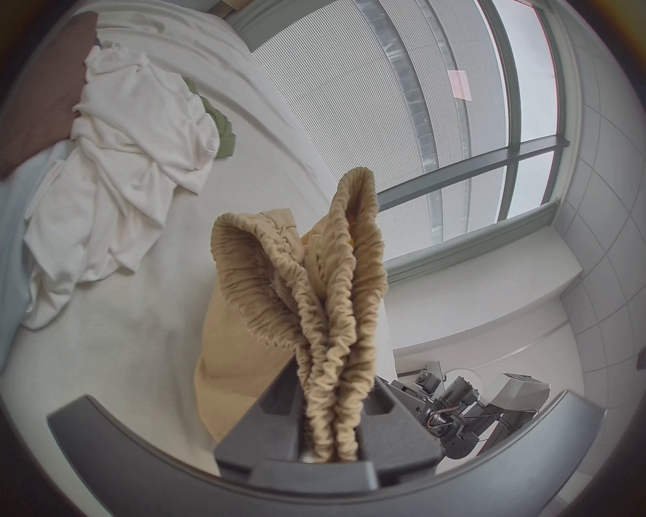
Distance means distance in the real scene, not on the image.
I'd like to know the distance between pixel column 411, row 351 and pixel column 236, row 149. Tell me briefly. Straight line: 99.8 in.
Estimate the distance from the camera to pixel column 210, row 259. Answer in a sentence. Pixel column 210, row 259 sits about 7.2 in away.
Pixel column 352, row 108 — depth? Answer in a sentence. I'd say 32.9 in.
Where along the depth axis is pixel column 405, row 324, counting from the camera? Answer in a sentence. It's about 70.7 in away.
